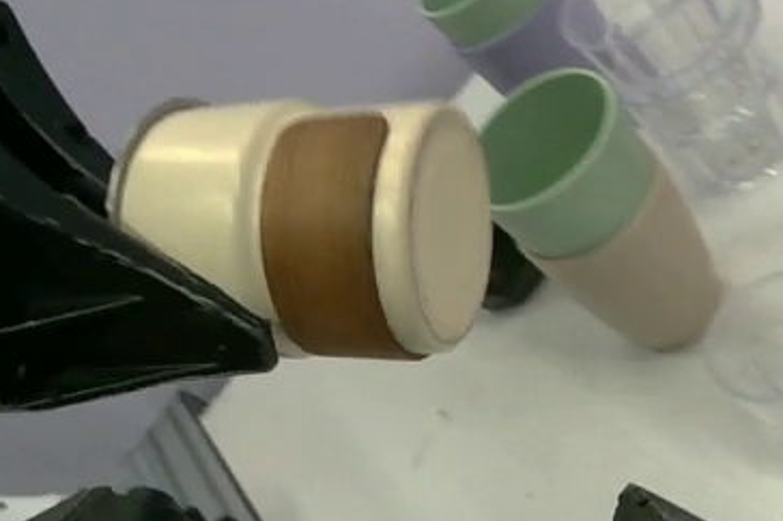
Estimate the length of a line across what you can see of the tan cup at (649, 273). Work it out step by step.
Real size: about 6.5 cm
Edge pixels: (593, 313), (702, 236)
Size in the image = sqrt((702 - 593)^2 + (313 - 236)^2) = 133 px
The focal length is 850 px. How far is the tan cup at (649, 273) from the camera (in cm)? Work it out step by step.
Depth = focal length * real size / size in the image = 850 * 6.5 / 133 = 41.5 cm
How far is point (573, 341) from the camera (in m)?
0.52
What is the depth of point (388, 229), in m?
0.18
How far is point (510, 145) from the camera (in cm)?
41.6
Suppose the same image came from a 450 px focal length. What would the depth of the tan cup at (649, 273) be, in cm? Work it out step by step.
Depth = focal length * real size / size in the image = 450 * 6.5 / 133 = 22.0 cm
